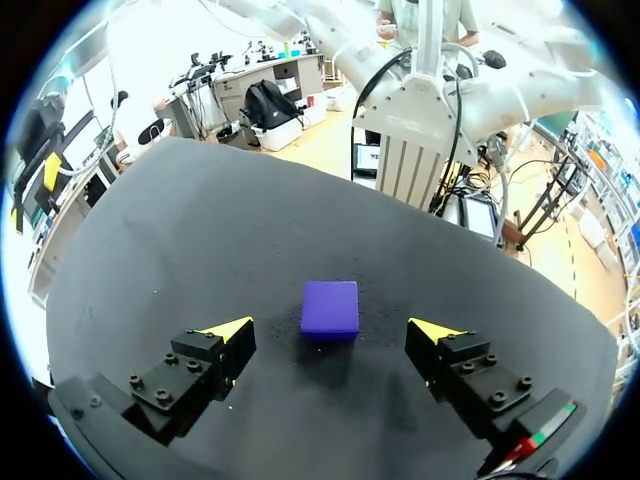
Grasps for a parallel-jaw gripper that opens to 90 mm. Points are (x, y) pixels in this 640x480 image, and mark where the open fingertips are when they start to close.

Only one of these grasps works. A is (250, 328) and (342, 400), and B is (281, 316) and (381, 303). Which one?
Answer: B

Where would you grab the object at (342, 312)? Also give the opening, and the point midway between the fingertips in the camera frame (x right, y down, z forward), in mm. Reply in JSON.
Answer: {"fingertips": [[291, 317], [372, 316]], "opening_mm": 53, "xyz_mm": [1, 47, 129]}

